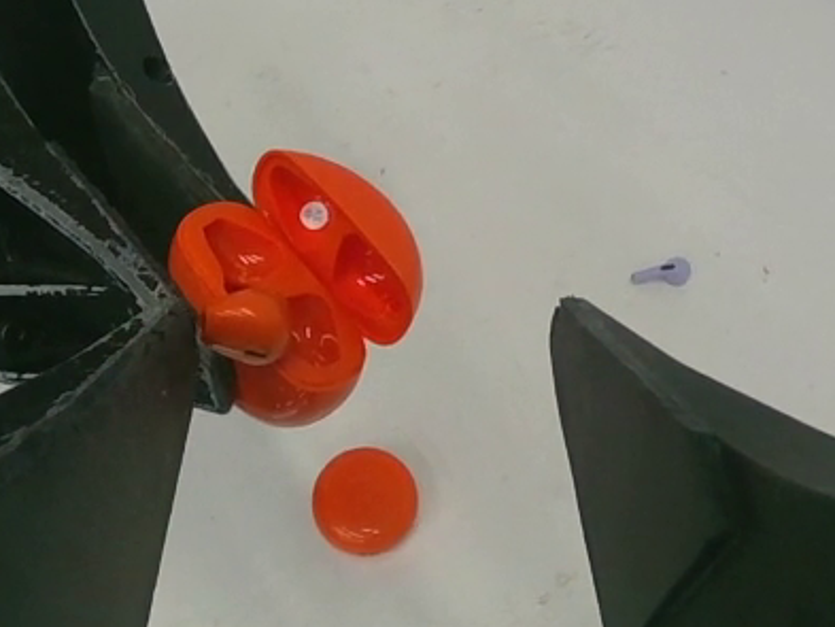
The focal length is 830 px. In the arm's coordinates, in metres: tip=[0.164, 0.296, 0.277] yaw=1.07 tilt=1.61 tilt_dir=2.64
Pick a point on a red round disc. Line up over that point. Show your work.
Red round disc: pixel (364, 500)
Going straight down, the gripper lands at: (380, 360)
Gap right in the image ≈ -0.020 m
Gap up in the image ≈ 0.069 m, after correcting for the viewing angle (in raw pixels, the point is below the landing spot)
Image right, in the arm's axes = (cos(yaw), sin(yaw)) = (cos(1.07), sin(1.07)) = (0.480, 0.877)
Image up, in the arm's axes = (-sin(yaw), cos(yaw)) = (-0.877, 0.480)
Move = gap right × image right + gap up × image up = -0.020 × (0.480, 0.877) + 0.069 × (-0.877, 0.480) = (-0.070, 0.016) m
New position = tip + move = (0.164, 0.296) + (-0.070, 0.016) = (0.094, 0.312) m
Length of the move = √((-0.070)² + 0.016²) = 0.072 m
Lined up already (within 0.02 m)? 0.072 ≥ 0.02, so no
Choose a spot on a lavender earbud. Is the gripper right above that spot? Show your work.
Lavender earbud: pixel (661, 273)
Going straight down, the gripper lands at: (380, 360)
Gap right in the image ≈ 0.145 m
Gap up in the image ≈ 0.201 m
Image right, in the arm's axes = (cos(yaw), sin(yaw)) = (cos(1.07), sin(1.07)) = (0.480, 0.877)
Image up, in the arm's axes = (-sin(yaw), cos(yaw)) = (-0.877, 0.480)
Move = gap right × image right + gap up × image up = 0.145 × (0.480, 0.877) + 0.201 × (-0.877, 0.480) = (-0.107, 0.224) m
New position = tip + move = (0.164, 0.296) + (-0.107, 0.224) = (0.057, 0.520) m
Length of the move = √((-0.107)² + 0.224²) = 0.248 m
Lined up (within 0.02 m)? 0.248 ≥ 0.02, so no
